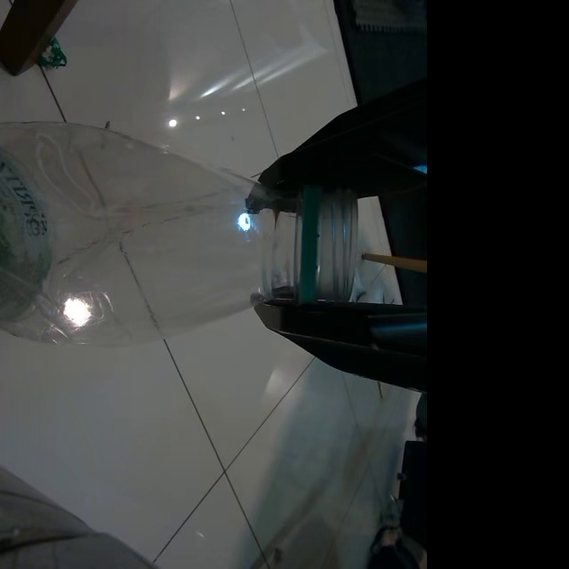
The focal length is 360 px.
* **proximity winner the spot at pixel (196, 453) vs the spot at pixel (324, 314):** The spot at pixel (324, 314).
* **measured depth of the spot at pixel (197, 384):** 824 mm.
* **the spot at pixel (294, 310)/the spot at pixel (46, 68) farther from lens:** The spot at pixel (46, 68).
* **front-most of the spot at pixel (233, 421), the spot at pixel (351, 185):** The spot at pixel (351, 185).
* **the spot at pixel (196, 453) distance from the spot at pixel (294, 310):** 837 mm.
